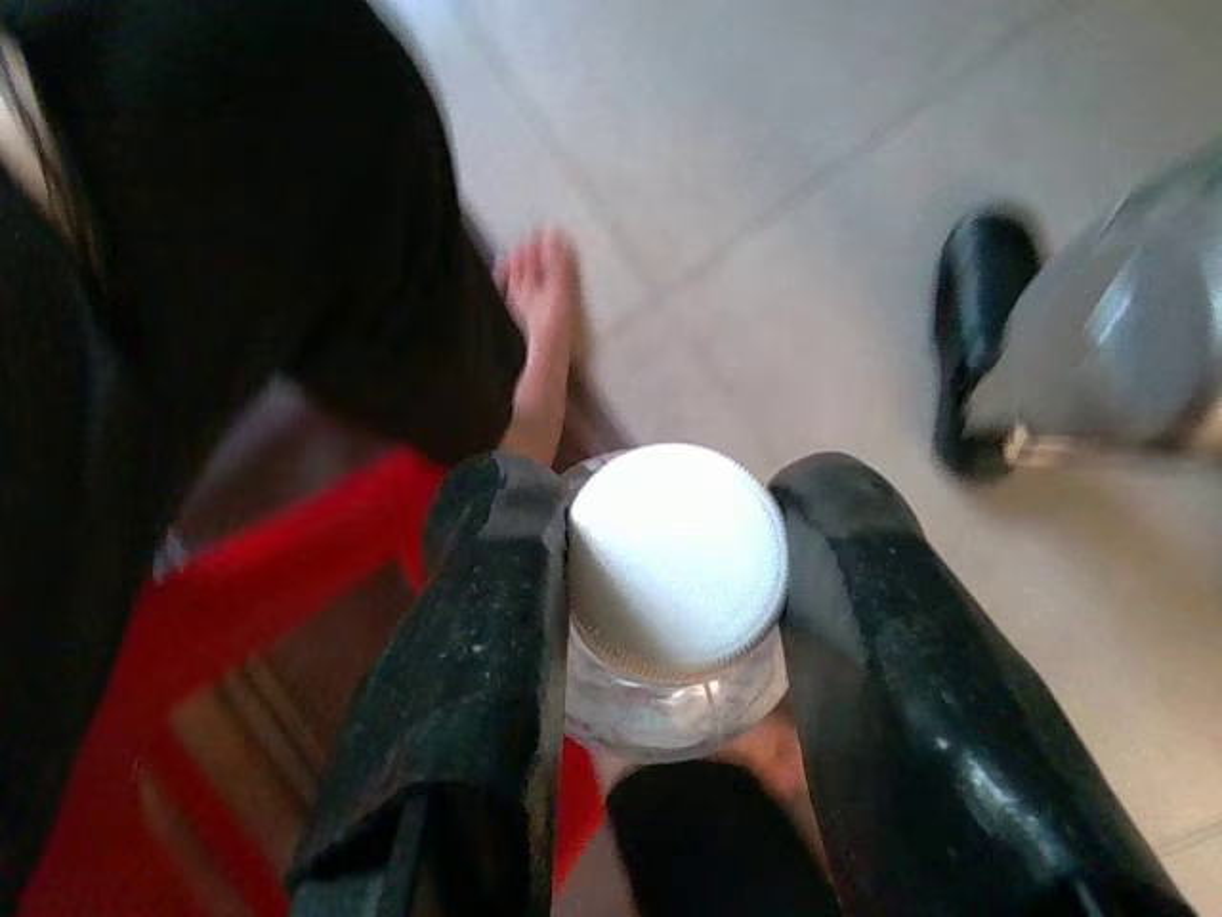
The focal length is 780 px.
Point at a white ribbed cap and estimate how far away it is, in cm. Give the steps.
Position in the image: (678, 562)
Edge pixels: (676, 444), (676, 681)
Size in the image = 681 - 444 = 237 px
True size ≈ 2.9 cm
Depth = focal length * true size / size in the image = 780 * 2.9 / 237 = 9.5 cm
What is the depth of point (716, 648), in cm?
8.5
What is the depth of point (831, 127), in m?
0.597
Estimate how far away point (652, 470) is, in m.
0.093
